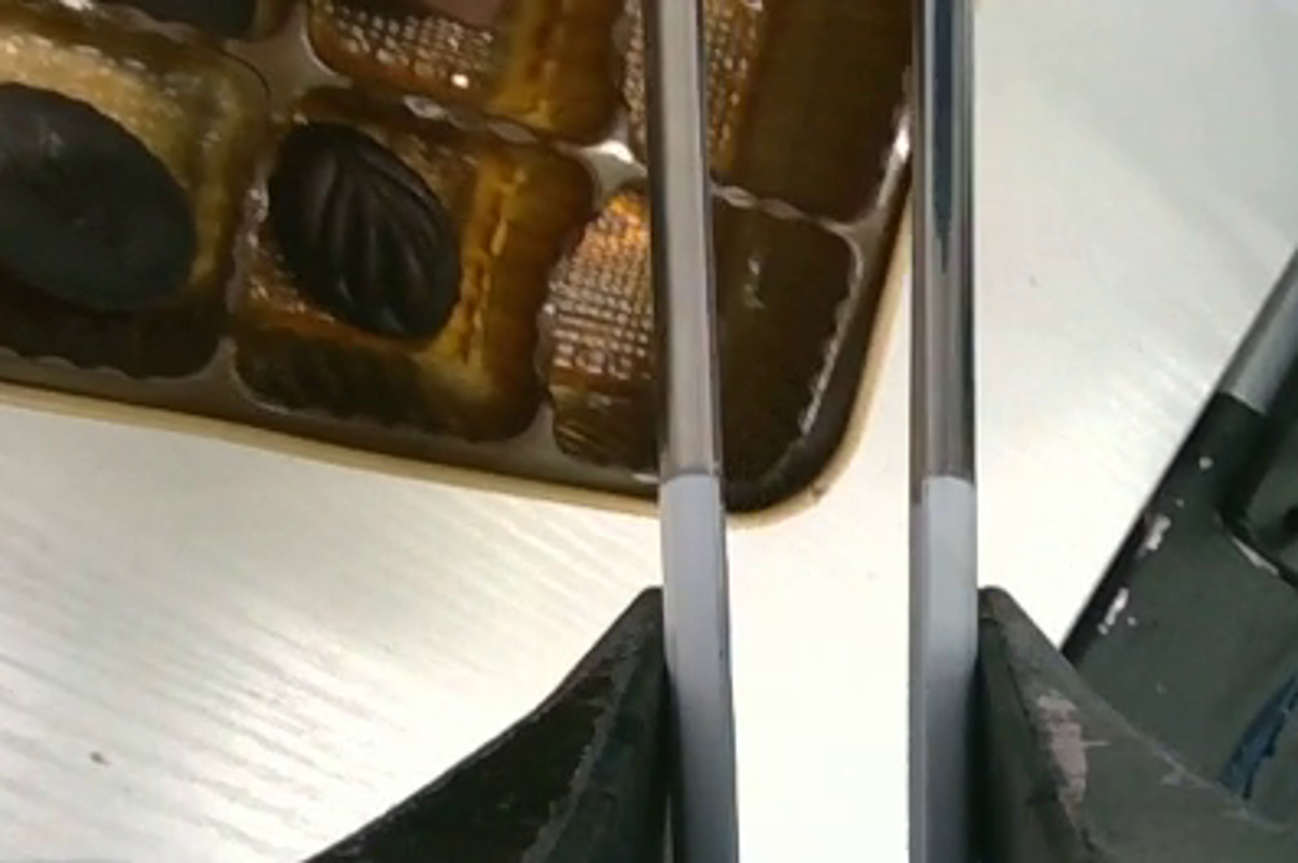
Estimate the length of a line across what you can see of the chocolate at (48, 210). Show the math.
True span ≈ 2.4 cm
Endpoints: (7, 272), (108, 120)
Span in pixels = √((108 − 7)² + (272 − 120)²) = 182 px
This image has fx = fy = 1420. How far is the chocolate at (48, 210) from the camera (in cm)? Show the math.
Depth = focal length × true span / span in pixels = 1420 × 2.4 / 182 = 18.7 cm
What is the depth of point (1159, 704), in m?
0.330
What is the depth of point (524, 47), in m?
0.202
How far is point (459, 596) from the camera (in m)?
0.253
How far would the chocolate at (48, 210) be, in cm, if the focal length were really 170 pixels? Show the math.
Depth = focal length × true span / span in pixels = 170 × 2.4 / 182 = 2.2 cm
